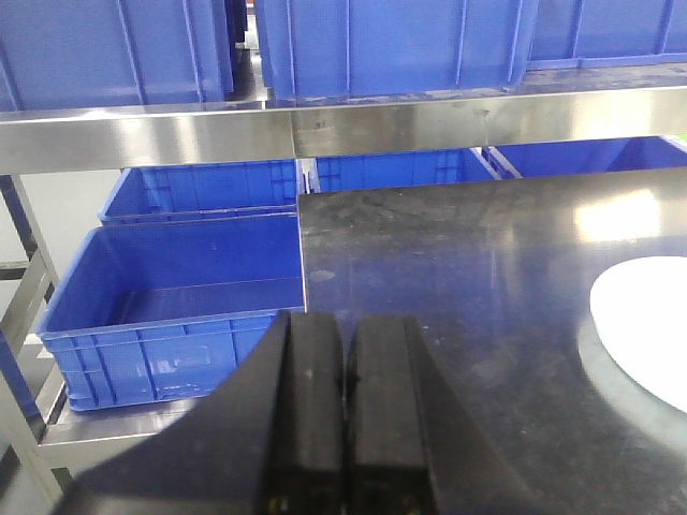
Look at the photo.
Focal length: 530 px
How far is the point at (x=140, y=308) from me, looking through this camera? approx. 109.0 cm
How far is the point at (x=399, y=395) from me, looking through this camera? approx. 8.7 cm
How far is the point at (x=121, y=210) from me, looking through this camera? approx. 117.8 cm
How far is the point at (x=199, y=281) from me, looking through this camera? approx. 113.7 cm
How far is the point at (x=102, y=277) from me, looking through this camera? approx. 102.9 cm
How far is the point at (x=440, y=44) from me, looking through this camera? approx. 61.0 cm
